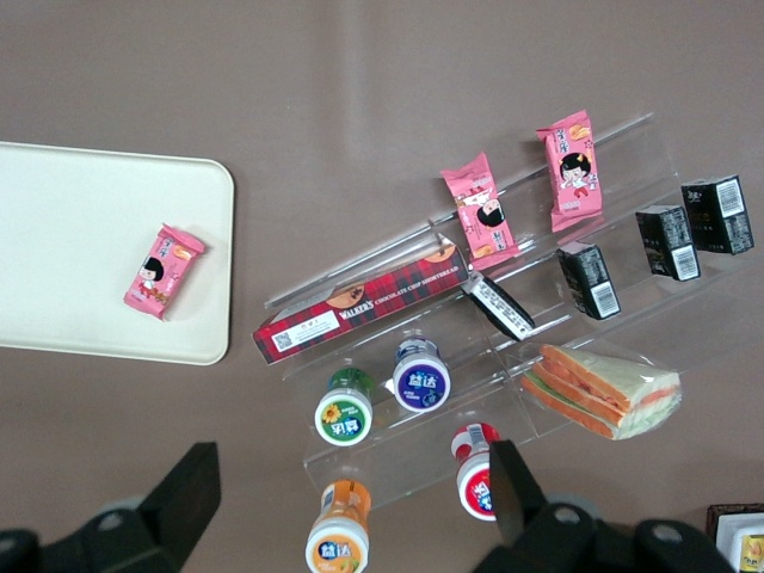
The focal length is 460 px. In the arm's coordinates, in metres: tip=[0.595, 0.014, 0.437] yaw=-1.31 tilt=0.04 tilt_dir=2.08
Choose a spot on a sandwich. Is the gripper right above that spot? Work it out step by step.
Sandwich: pixel (618, 399)
Spot straight below the gripper: (392, 293)
Gap right in the picture ≈ 0.178 m
Gap up in the picture ≈ -0.064 m
Picture right, in the arm's axes = (cos(yaw), sin(yaw)) = (cos(-1.31), sin(-1.31)) = (0.258, -0.966)
Picture up, in the arm's axes = (-sin(yaw), cos(yaw)) = (0.966, 0.258)
Move = gap right · picture right + gap up · picture up = 0.178 · (0.258, -0.966) + (-0.064) · (0.966, 0.258) = (-0.016, -0.188) m
Goal = tip + move = (0.595, 0.014) + (-0.016, -0.188) = (0.579, -0.174) m
Length of the move = √((-0.016)² + (-0.188)²) = 0.189 m
Lined up (within 0.02 m)? 0.189 ≥ 0.02, so no
